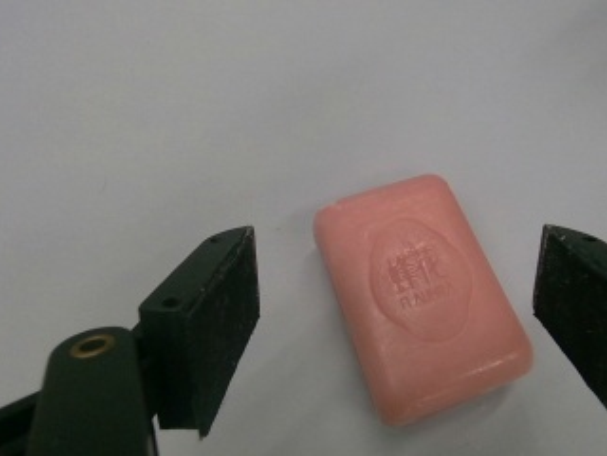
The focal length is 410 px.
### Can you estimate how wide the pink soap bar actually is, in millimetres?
50mm

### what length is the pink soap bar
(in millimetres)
73mm

